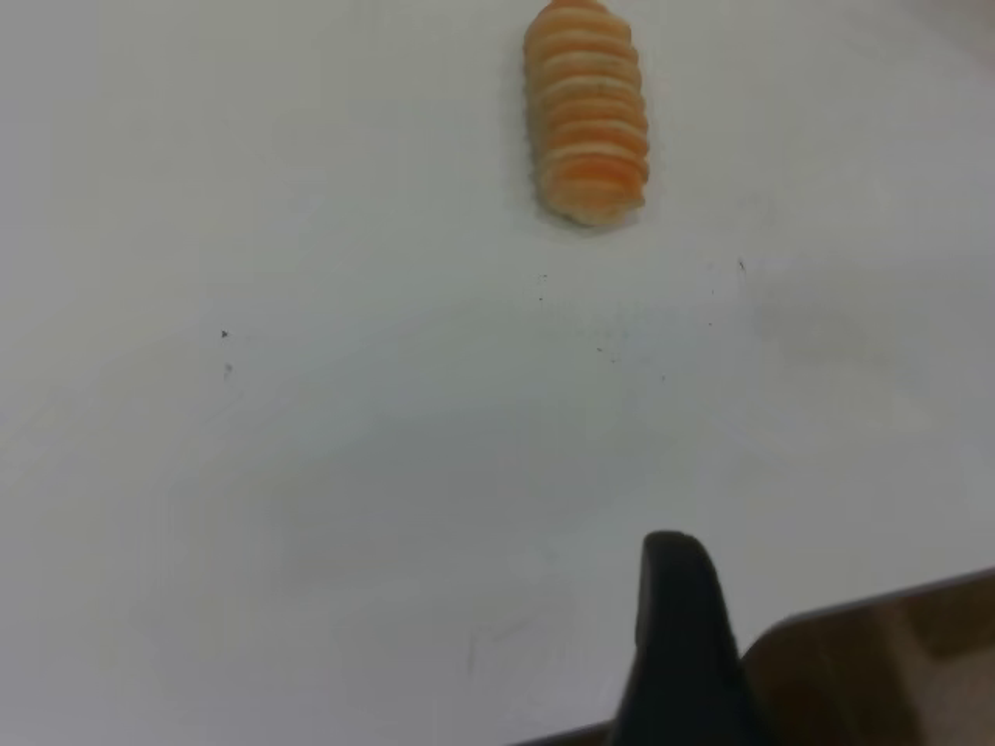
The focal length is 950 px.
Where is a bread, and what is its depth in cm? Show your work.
Location: (586, 114)
Edge pixels: (525, 117), (645, 109)
Size in the image = √((645 − 525)² + (117 − 109)²) = 120 px
Physical size ≈ 6.6 cm
Depth = focal length × physical size / size in the image = 950 × 6.6 / 120 = 52.2 cm
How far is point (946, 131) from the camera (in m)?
0.53
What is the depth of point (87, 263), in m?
0.51
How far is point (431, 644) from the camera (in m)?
0.42
